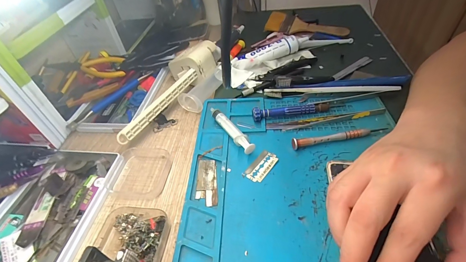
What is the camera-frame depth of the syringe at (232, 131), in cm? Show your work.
Opposite edges: (210, 110), (253, 151)
True span parallel to the image plane ≈ 7.5 cm
Span in pixels = √((253 - 210)² + (151 - 110)²) = 59 px
Focal length ≈ 240 px
Depth = focal length × true span / span in pixels = 240 × 7.5 / 59 = 30.5 cm
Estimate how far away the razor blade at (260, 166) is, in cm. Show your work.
Opposite edges: (273, 154), (250, 180)
True span parallel to the image plane ≈ 3.9 cm
Span in pixels = √((273 - 250)² + (180 - 154)²) = 35 px
Depth = focal length × true span / span in pixels = 240 × 3.9 / 35 = 26.7 cm
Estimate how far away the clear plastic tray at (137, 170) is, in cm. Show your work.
Opposite edges: (110, 191), (168, 152)
True span parallel to the image plane ≈ 8.4 cm
Span in pixels = √((168 - 110)² + (191 - 152)²) = 70 px
Depth = focal length × true span / span in pixels = 240 × 8.4 / 70 = 28.8 cm
